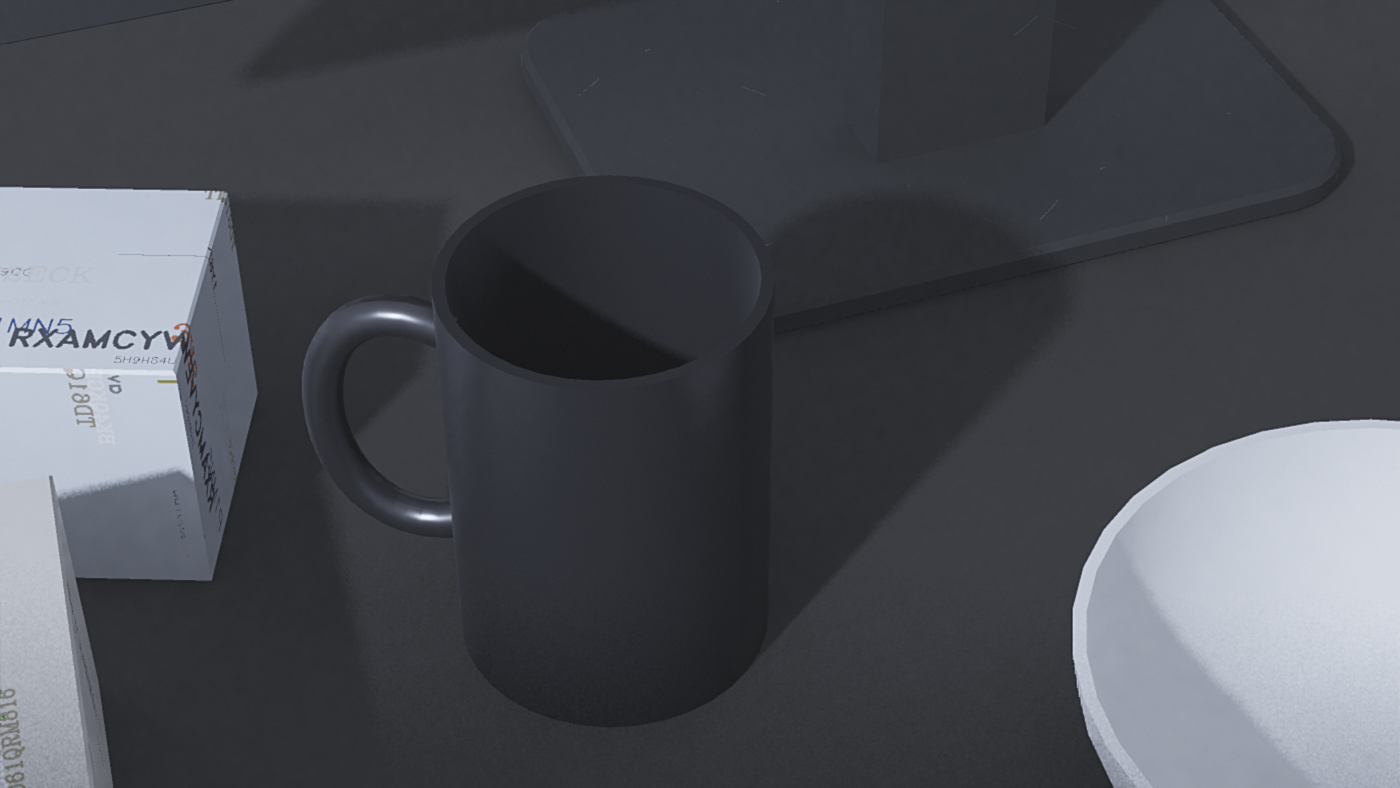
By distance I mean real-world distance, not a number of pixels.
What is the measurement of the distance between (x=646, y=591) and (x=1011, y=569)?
0.115m

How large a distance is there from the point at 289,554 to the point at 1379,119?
0.371m

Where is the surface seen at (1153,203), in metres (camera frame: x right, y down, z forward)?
(0.133, -0.056, 0.786)

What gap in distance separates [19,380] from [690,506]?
0.547ft

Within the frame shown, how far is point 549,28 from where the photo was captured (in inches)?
33.77

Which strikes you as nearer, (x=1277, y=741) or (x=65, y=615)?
(x=65, y=615)

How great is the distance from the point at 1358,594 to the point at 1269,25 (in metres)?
0.279

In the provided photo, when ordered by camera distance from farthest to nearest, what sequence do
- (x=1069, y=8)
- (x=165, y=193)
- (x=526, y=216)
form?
(x=1069, y=8)
(x=165, y=193)
(x=526, y=216)

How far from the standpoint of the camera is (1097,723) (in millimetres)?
572

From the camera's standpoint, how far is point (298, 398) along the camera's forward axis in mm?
738

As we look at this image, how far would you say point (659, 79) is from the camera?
2.742 feet

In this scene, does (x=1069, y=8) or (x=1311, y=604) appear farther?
(x=1069, y=8)

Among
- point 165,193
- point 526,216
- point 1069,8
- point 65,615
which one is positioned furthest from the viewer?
point 1069,8

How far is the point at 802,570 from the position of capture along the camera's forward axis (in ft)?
2.252

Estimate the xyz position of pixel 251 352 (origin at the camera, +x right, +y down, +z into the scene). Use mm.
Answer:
(-126, -12, 753)

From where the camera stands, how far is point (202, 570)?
68.1 cm

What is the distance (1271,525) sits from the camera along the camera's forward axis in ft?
2.135

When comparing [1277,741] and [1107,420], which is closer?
[1277,741]

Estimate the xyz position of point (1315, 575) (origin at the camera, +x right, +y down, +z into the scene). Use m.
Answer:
(0.150, 0.044, 0.654)

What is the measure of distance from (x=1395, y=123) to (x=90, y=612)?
42.5cm

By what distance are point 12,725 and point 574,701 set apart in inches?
5.61

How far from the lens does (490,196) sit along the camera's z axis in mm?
807

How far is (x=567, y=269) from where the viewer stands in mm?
647
